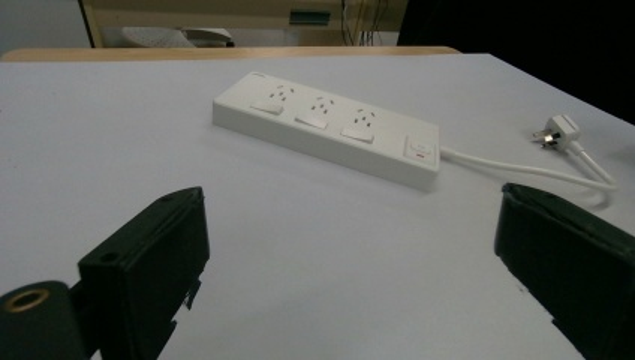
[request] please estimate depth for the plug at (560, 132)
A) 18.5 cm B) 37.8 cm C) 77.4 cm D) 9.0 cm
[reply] B
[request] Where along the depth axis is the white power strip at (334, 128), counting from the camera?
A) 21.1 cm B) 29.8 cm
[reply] B
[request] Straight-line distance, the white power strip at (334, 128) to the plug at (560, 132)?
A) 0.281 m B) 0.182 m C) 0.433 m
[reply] A
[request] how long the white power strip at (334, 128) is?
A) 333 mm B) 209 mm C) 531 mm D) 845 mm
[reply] B
